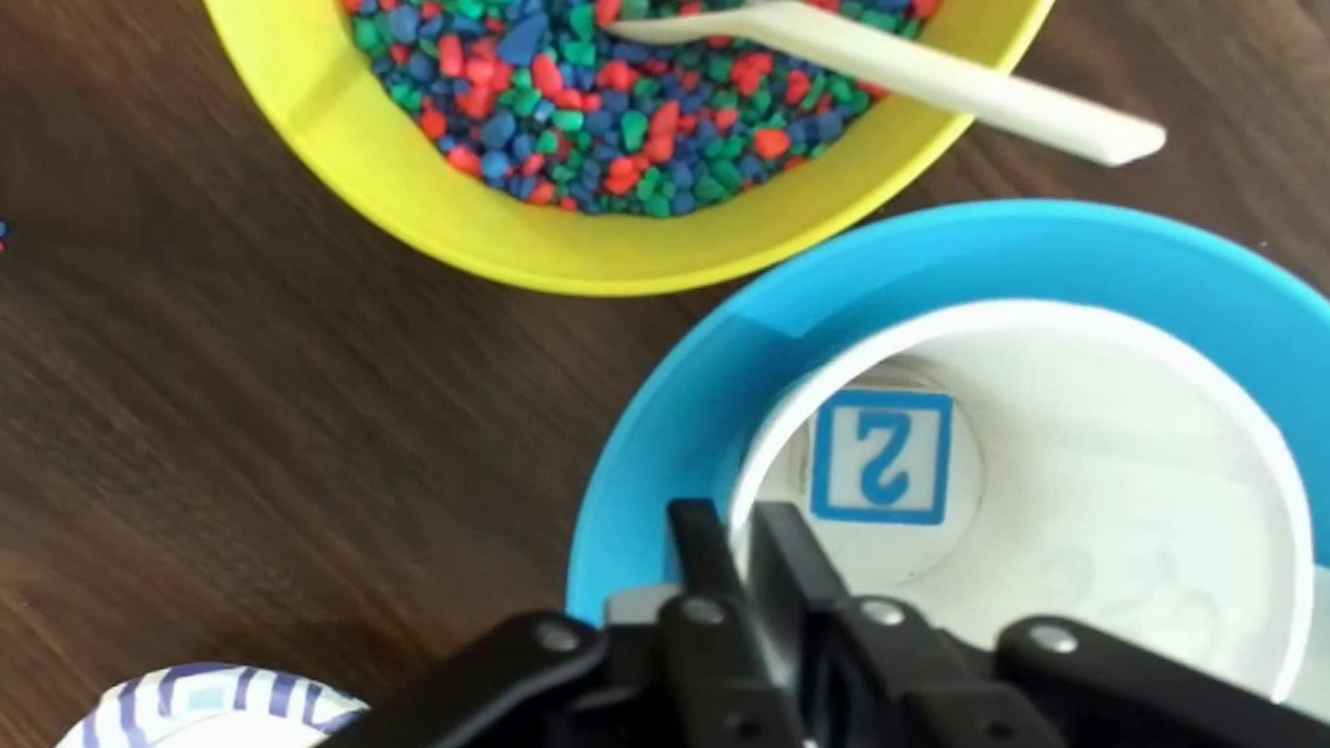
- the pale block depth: 26 cm
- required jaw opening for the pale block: 3 cm
